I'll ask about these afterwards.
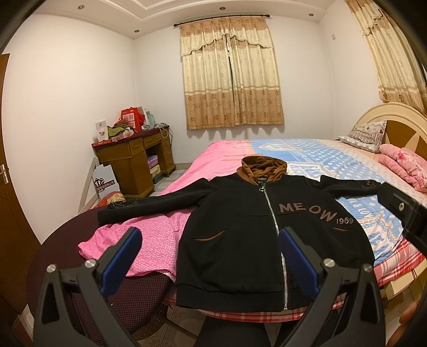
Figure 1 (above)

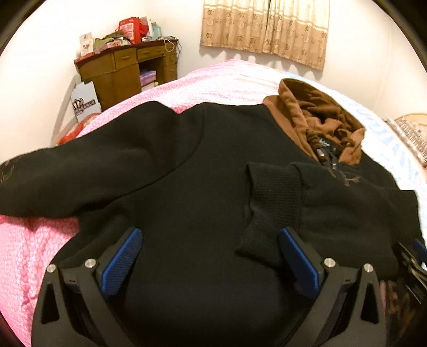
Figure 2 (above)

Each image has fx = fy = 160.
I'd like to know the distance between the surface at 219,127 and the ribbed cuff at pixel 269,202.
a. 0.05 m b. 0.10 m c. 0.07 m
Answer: b
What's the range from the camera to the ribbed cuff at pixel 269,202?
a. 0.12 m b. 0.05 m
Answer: a
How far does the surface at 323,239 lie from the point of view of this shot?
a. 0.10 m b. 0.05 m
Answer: a
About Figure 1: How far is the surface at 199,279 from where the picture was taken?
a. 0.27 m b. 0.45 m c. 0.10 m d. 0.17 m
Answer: a
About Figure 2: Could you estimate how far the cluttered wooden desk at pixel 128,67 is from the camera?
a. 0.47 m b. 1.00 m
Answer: b
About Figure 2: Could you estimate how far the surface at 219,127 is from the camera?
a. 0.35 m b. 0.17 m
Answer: b
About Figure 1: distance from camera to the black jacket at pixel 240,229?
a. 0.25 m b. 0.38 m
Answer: b
